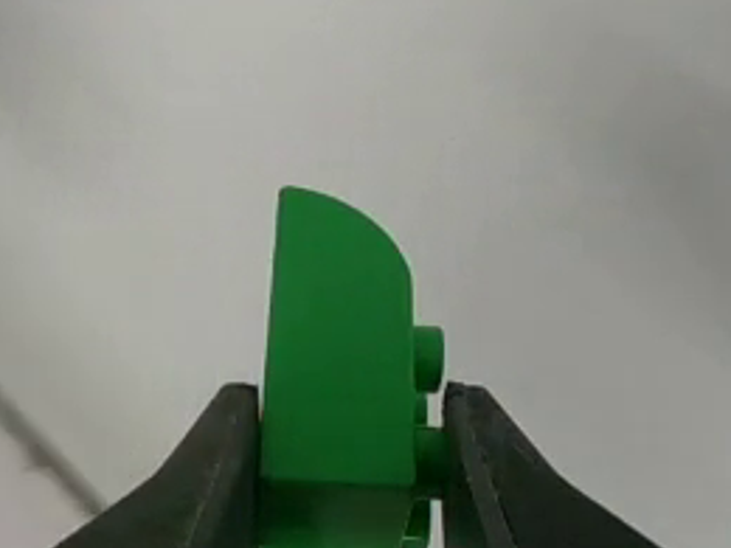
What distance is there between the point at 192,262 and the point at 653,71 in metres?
0.21

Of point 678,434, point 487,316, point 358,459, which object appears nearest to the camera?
point 358,459

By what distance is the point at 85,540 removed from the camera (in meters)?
0.09

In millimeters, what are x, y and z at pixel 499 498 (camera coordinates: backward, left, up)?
(-100, -12, -20)

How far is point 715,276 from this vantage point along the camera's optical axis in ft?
1.13

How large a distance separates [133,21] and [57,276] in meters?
0.13

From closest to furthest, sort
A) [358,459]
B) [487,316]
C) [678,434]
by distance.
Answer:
[358,459] → [678,434] → [487,316]

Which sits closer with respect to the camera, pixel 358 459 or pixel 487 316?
pixel 358 459

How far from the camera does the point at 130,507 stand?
0.10 metres

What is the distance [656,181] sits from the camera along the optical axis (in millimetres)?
350

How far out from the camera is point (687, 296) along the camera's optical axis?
0.35 meters

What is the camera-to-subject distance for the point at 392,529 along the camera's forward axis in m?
0.14

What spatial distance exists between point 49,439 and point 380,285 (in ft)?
1.42

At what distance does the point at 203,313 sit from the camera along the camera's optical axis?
0.47m

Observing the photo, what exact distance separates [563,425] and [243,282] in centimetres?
14.5

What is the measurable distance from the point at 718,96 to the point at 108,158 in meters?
0.27

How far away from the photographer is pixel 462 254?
1.293ft

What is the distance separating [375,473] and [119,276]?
377mm

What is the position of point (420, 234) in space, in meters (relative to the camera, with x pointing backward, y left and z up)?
(-0.403, -0.020, 0.014)

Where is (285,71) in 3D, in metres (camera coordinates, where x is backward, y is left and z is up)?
(-0.420, 0.030, 0.077)

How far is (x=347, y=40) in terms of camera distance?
0.40 metres
